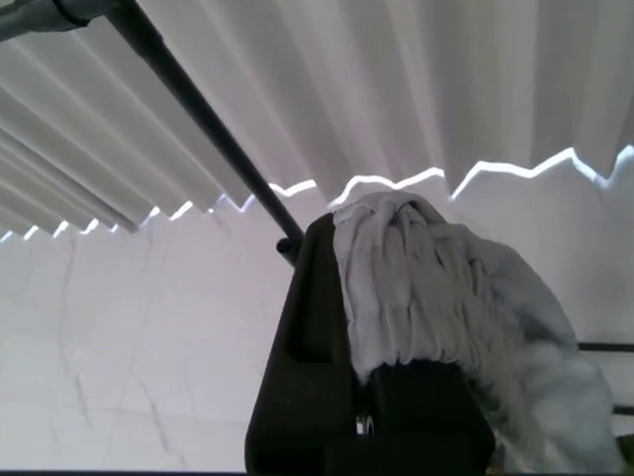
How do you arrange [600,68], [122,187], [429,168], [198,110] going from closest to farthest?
1. [198,110]
2. [600,68]
3. [429,168]
4. [122,187]

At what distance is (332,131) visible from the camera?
136.2cm

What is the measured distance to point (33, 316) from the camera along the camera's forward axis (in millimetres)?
1836

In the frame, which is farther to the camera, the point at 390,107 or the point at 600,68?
the point at 390,107

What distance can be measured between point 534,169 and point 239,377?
3.708 ft

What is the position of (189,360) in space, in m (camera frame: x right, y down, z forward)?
(-0.437, 0.420, 1.457)

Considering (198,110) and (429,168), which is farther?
(429,168)

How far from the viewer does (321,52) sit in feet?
3.58

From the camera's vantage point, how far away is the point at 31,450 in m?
1.49

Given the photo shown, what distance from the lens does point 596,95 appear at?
1.09 metres

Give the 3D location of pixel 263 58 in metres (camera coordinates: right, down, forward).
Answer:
(-0.137, -0.460, 1.098)

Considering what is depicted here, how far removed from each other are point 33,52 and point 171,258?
0.86 m

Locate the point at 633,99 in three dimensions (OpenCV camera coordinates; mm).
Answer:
(775, -339, 1065)

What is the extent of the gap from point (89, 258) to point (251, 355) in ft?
3.30

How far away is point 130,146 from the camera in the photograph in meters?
1.46

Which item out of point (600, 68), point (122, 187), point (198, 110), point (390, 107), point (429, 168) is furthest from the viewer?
point (122, 187)

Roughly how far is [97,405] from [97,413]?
0.03 meters

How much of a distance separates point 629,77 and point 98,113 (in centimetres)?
144.7

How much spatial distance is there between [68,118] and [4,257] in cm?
122.5

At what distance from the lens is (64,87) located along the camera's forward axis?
1.23 metres

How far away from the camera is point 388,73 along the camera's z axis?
3.660 feet

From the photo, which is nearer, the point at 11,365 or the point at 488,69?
the point at 488,69

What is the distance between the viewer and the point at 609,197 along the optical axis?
123.1cm
